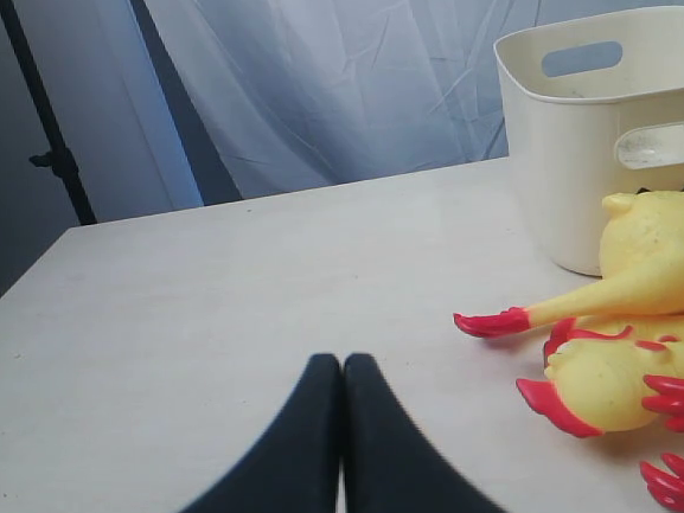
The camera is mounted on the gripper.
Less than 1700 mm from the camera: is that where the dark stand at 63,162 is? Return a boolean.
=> True
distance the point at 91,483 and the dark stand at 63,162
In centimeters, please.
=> That's roughly 55.7 cm.
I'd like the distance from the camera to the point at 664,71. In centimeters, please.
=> The point at 664,71 sits about 55.3 cm away.
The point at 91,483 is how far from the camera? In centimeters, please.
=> 37.2 cm.
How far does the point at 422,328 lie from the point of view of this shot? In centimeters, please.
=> Close to 44.0 cm.
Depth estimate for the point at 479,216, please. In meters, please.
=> Close to 0.569 m.
